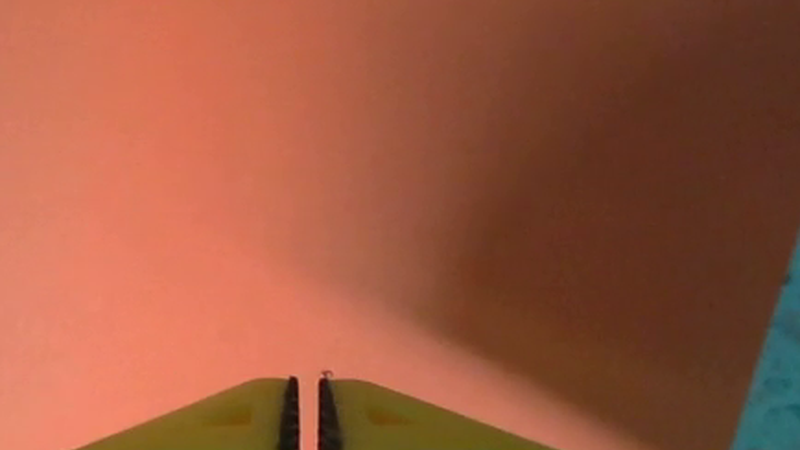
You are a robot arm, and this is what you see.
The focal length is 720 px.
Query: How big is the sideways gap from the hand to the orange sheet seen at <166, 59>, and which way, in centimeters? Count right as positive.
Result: -2.4
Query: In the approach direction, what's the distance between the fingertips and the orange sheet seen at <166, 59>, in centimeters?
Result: 4.9
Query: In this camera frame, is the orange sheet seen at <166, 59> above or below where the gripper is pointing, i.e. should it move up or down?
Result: up
